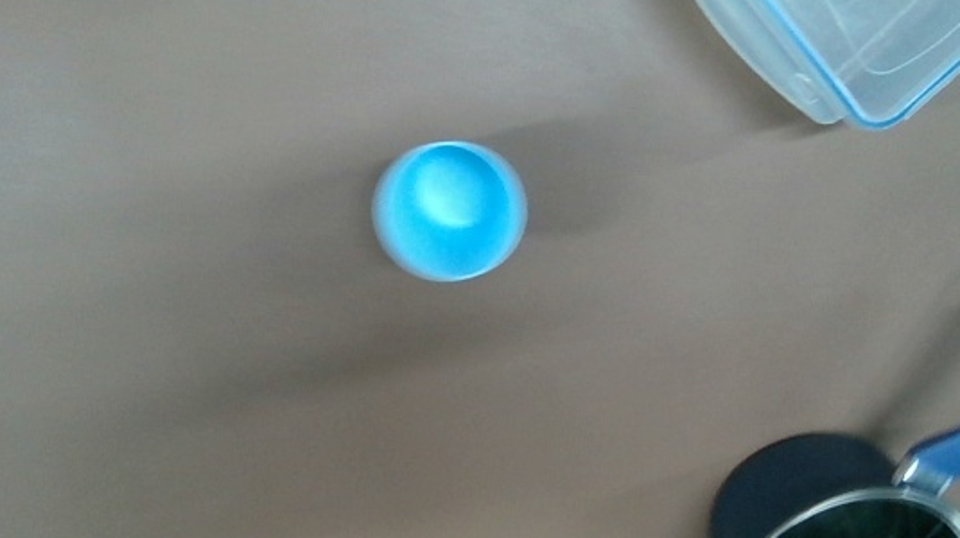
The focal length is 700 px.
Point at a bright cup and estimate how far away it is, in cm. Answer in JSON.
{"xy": [449, 212], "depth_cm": 42.1}
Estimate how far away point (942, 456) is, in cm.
45.3
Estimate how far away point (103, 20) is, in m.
0.42
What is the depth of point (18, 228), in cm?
45.9
